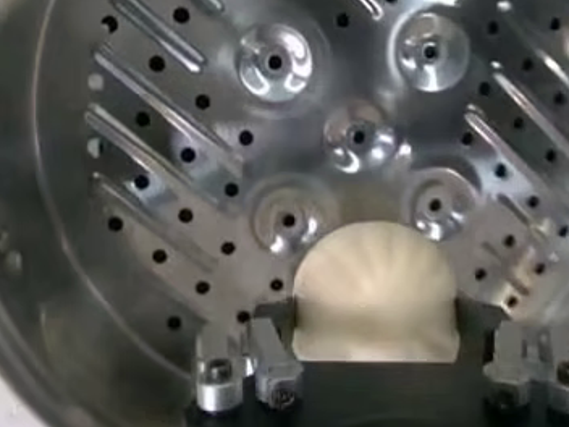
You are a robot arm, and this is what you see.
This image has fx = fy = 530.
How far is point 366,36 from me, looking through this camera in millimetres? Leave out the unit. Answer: 230
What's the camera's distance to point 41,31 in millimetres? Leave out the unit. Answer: 210
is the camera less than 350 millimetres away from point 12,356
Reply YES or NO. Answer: YES
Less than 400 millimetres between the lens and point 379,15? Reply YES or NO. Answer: YES
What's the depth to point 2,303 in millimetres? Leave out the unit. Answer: 227
